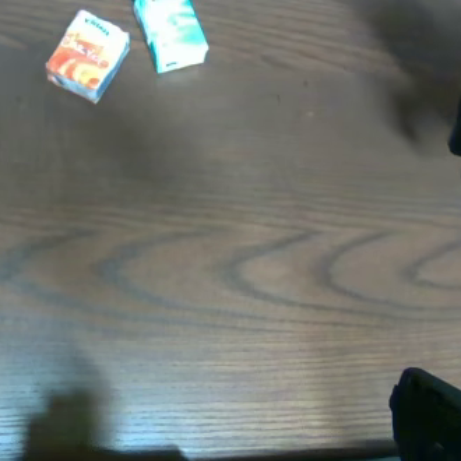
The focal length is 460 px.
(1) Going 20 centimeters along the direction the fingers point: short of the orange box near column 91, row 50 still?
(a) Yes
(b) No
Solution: (a)
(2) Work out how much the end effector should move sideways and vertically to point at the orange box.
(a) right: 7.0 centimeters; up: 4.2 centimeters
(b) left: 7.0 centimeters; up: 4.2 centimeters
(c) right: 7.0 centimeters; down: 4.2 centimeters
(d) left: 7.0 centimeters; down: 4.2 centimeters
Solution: (b)
